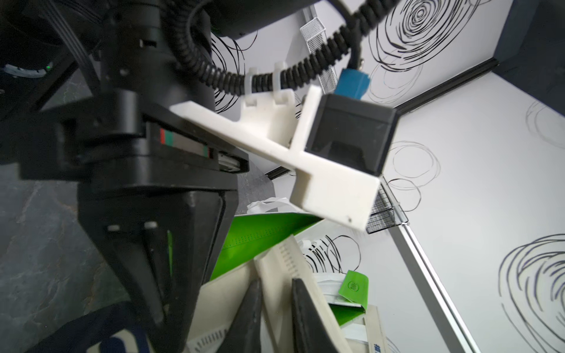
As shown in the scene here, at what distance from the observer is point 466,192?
24.21 inches

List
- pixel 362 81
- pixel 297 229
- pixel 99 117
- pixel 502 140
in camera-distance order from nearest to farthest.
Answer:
pixel 99 117 → pixel 362 81 → pixel 297 229 → pixel 502 140

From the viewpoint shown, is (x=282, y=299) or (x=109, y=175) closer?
(x=109, y=175)

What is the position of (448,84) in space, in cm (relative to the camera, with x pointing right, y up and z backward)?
(65.3, 32.6, -75.3)

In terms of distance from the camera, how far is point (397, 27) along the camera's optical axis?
0.588 metres

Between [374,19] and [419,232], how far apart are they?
0.723m

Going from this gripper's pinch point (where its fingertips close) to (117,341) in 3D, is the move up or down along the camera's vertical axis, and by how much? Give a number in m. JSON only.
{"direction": "down", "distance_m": 0.027}

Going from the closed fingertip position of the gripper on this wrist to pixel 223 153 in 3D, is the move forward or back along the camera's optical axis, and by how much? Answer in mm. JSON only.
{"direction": "forward", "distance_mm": 21}

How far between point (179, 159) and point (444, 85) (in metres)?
1.014

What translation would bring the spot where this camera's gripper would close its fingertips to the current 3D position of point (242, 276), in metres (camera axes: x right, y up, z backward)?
(-0.017, 0.004, -0.002)

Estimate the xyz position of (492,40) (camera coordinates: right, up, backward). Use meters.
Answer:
(0.730, 0.428, -0.668)

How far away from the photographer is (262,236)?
0.253 metres

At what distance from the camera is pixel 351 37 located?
0.259 ft

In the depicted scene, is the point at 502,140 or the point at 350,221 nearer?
the point at 350,221

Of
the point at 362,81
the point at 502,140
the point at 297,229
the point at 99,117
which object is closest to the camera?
the point at 99,117

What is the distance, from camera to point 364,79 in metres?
0.087

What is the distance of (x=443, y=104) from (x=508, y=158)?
0.276 m

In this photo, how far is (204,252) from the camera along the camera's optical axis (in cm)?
9.5

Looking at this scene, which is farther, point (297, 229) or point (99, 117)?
point (297, 229)

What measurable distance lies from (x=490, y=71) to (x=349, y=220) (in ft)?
3.551

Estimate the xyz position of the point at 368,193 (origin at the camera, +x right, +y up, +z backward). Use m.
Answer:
(0.034, -0.006, -0.073)

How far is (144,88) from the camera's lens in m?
0.090

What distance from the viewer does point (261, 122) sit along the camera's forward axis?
9.7 centimetres

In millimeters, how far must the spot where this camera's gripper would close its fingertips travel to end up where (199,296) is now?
42

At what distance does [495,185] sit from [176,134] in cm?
86.0

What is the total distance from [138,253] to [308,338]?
9.3cm

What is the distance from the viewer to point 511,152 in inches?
23.76
